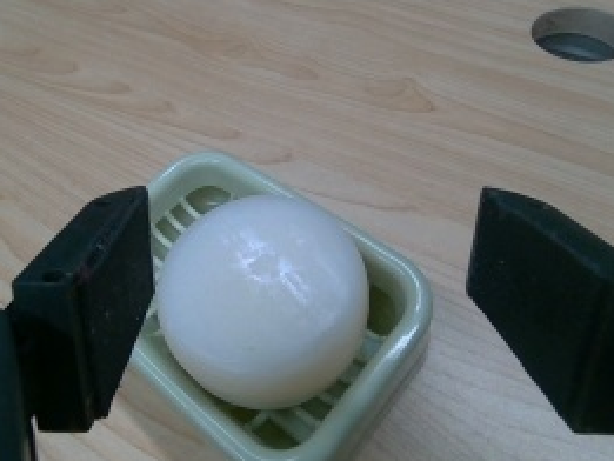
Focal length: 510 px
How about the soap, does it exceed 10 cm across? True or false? False.
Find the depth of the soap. Around 14.7 cm.
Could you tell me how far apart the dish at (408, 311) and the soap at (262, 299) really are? The distance is about 4.9 cm.
